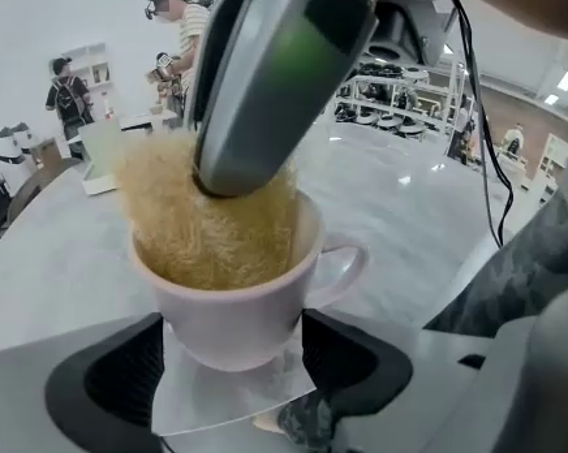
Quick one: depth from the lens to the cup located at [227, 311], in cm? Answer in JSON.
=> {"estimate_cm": 5.6}
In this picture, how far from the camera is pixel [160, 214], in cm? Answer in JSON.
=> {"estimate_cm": 7.4}
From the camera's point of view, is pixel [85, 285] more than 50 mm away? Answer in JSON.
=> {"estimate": true}
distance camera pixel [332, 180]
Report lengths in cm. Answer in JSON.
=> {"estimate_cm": 32.8}
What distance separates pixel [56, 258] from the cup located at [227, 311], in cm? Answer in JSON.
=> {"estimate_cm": 24.8}
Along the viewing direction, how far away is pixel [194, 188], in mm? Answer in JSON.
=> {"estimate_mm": 76}
